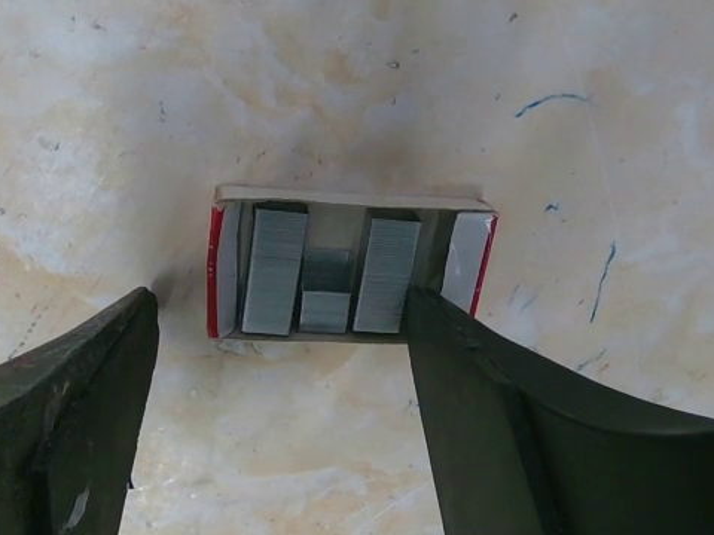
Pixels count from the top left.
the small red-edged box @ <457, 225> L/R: Right
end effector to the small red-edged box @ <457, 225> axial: 0.009 meters
